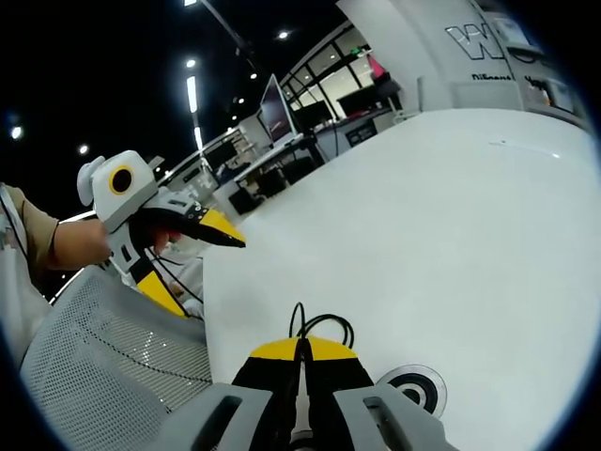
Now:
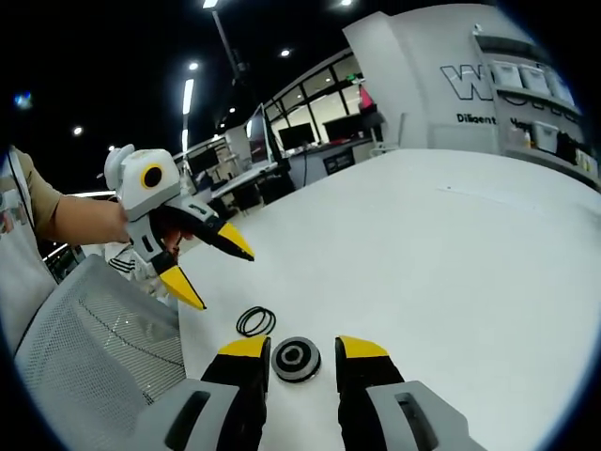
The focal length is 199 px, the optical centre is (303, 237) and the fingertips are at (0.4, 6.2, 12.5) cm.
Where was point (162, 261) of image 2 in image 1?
[140, 269]
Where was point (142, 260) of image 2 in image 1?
[122, 271]
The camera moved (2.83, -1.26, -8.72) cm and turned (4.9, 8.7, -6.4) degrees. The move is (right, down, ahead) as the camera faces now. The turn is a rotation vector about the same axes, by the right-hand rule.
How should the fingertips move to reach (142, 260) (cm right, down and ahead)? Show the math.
In image 1: (122, 271)
Lens distortion: too large to triangulate
Depth by eye ≈ 14.5 cm
Right of the camera ≈ -15.5 cm
Down from the camera ≈ 2.2 cm
Offset = (right, down, depth) - fingertips = (-15.5, 2.2, 14.5) - (0.4, 6.2, 12.5) = (-15.9, -4.0, 2.0) cm
Between the fingers? no
